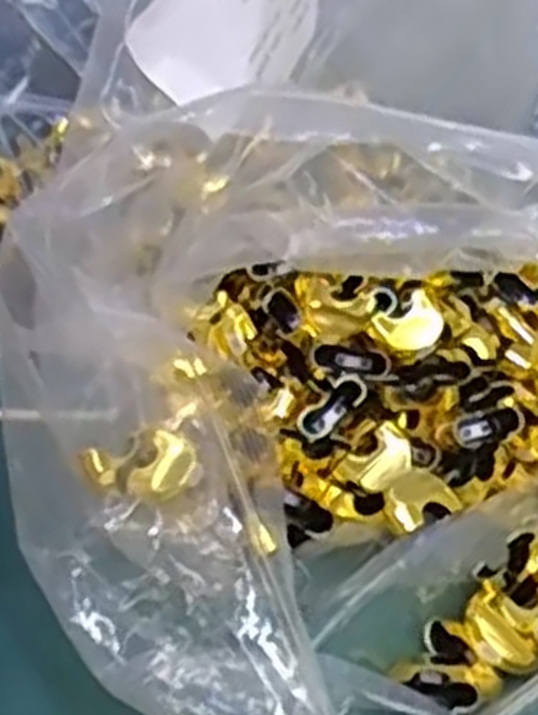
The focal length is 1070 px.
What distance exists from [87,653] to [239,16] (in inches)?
8.94

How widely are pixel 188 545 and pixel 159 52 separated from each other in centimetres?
17.1

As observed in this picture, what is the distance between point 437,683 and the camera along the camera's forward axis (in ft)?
1.184

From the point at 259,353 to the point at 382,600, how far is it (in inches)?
4.14

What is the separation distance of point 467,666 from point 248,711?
8.0 centimetres

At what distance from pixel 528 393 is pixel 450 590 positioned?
3.49 inches

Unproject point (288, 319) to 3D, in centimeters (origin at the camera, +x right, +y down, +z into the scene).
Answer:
(0.8, -1.6, 43.1)

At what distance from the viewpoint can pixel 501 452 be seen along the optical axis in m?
0.411

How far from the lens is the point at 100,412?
0.398 meters

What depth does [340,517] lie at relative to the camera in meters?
0.386

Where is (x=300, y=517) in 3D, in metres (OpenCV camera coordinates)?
(0.011, 0.056, 0.382)

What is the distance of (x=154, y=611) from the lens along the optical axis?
1.094 feet

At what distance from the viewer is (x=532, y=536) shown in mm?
399

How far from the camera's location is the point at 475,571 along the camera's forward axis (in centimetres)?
38.9

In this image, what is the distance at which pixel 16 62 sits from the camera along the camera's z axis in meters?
0.559

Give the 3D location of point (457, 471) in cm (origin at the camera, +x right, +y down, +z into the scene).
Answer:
(6.9, 4.2, 40.3)

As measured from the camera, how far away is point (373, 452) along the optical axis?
0.402 metres
